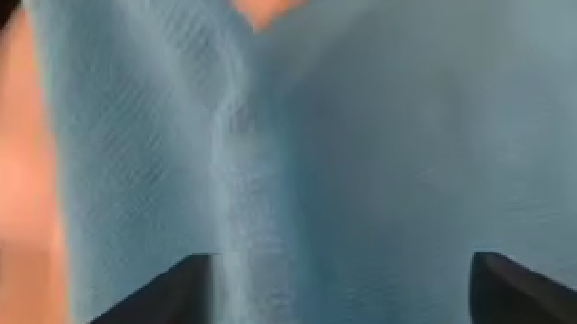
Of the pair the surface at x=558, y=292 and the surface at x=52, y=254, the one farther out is the surface at x=52, y=254.
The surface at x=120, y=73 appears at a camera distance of 6.8 inches.
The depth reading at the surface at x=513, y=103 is 5.8 inches.
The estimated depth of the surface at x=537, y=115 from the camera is 5.5 inches.
